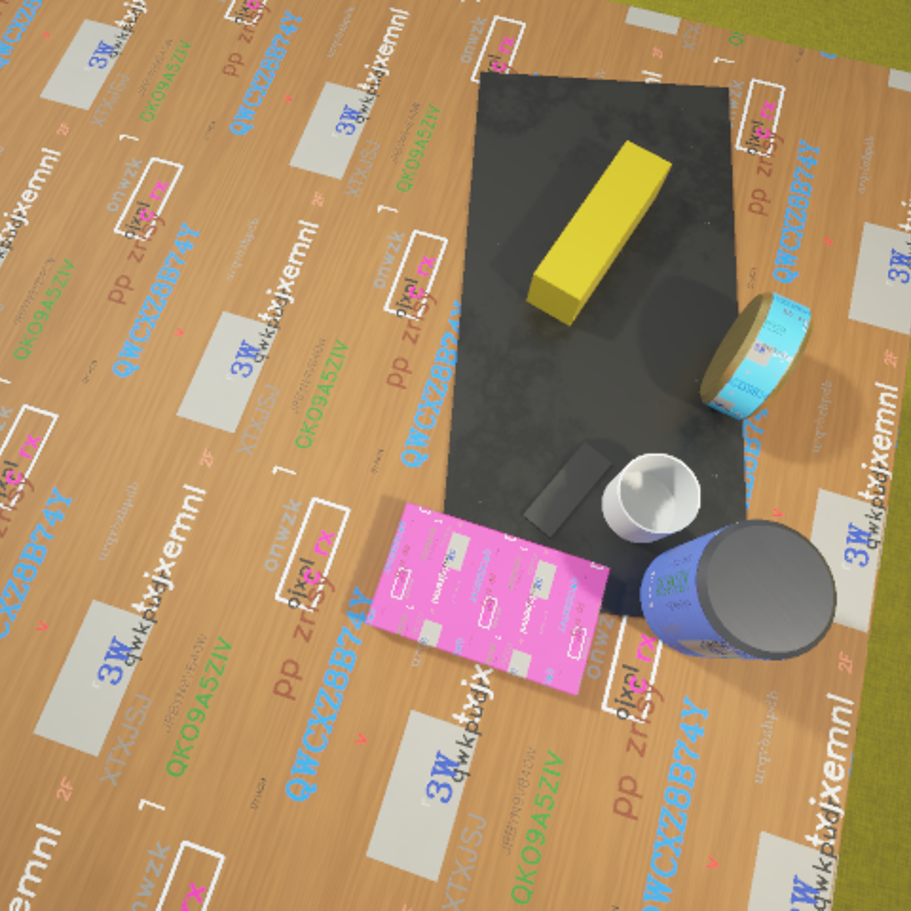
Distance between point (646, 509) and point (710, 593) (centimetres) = 13 cm
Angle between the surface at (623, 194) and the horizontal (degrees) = 0°
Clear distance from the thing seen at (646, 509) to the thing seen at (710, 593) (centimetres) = 1 cm
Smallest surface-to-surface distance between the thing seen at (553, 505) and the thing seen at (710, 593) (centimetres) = 6 cm
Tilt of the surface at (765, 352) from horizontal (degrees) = 25°
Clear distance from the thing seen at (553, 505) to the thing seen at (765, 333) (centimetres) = 8 cm
